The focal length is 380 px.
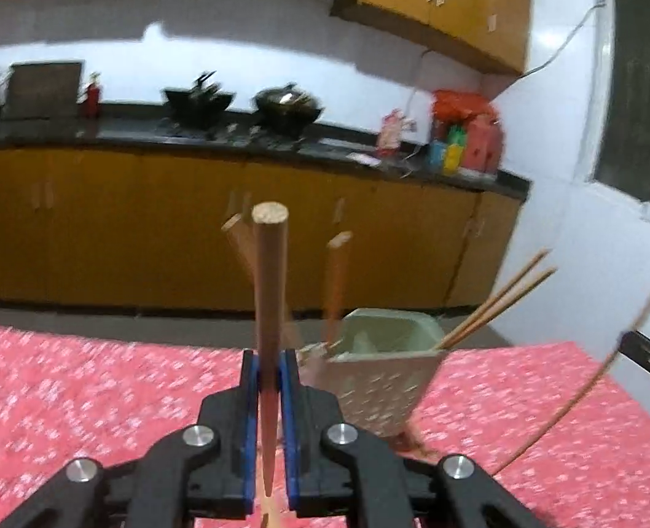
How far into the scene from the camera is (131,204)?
1.256m

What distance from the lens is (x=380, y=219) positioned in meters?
1.663

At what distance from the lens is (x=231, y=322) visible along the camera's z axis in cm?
161.3

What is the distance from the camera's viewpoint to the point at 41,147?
1031 millimetres

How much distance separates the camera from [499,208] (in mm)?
1901

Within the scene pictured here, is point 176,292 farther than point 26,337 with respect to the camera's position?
Yes

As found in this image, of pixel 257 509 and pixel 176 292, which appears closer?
pixel 257 509

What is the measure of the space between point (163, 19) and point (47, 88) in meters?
0.665

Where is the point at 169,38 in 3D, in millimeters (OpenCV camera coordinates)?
(-719, -1116, 1496)

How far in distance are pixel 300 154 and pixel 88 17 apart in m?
1.306

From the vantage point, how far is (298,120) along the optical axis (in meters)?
1.583

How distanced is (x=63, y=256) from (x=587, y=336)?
2401 mm

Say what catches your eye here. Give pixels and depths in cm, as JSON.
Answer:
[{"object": "red flowered tablecloth", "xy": [24, 409], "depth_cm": 28.0}, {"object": "dark counter", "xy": [148, 134], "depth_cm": 125.3}, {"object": "wooden chopstick", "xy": [270, 288], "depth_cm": 8.8}, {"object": "pale perforated utensil holder", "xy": [384, 390], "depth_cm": 33.0}]

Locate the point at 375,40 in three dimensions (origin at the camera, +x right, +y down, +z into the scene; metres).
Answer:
(0.327, -1.255, 1.858)

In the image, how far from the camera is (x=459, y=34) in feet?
5.300

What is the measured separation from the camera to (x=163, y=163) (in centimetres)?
124.0

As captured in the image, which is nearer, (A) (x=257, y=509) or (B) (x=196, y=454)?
(B) (x=196, y=454)

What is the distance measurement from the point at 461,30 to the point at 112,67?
5.829ft
